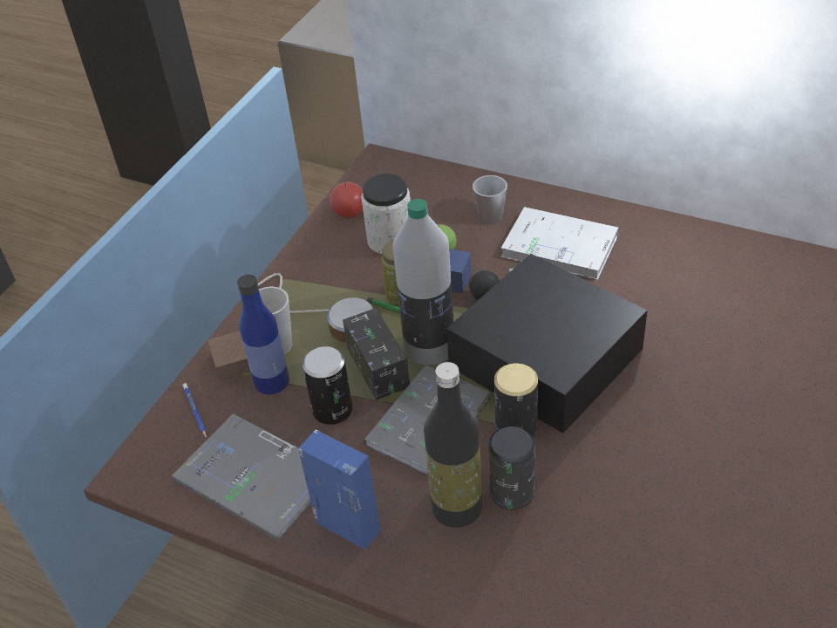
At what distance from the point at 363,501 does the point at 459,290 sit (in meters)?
0.550

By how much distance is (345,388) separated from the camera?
64.89 inches

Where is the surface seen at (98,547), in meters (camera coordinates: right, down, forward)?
(-0.633, 0.461, 2.061)

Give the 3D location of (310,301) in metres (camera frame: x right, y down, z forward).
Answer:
(-0.196, -0.023, 1.895)

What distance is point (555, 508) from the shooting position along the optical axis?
1544 millimetres

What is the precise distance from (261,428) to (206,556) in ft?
2.350

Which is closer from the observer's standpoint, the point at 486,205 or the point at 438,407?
the point at 438,407

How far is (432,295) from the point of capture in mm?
1652

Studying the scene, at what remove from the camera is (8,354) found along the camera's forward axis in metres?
1.688

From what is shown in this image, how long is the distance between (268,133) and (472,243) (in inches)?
22.02

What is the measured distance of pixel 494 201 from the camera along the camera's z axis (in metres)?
1.968

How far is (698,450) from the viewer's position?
1601 millimetres

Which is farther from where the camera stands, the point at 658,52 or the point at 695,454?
the point at 658,52

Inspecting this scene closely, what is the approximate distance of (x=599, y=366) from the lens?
1634 mm

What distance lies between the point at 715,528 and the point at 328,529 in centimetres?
56.3

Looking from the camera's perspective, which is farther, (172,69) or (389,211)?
(172,69)

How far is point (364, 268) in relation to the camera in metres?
1.951
